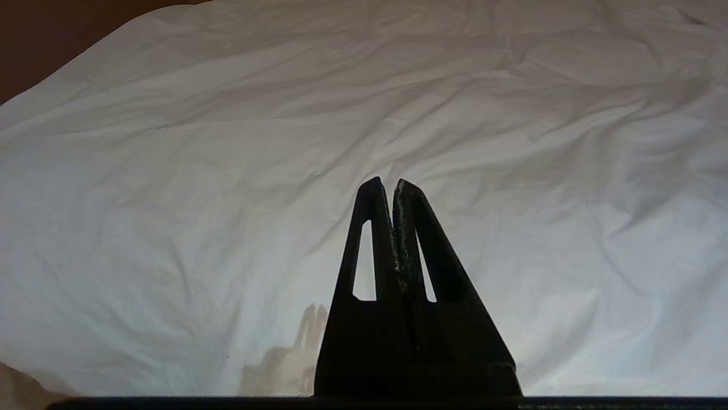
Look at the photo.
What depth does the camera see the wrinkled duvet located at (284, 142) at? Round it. 47 cm or so.
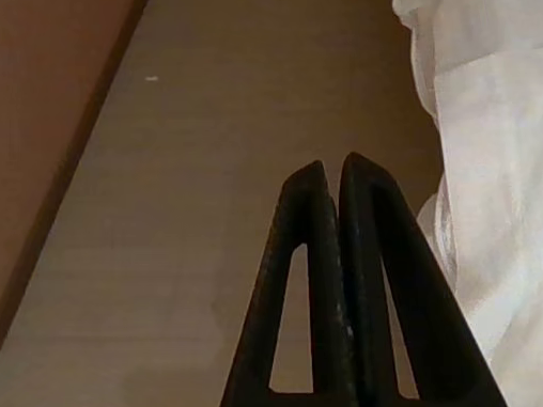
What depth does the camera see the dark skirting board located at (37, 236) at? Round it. 118 cm or so.
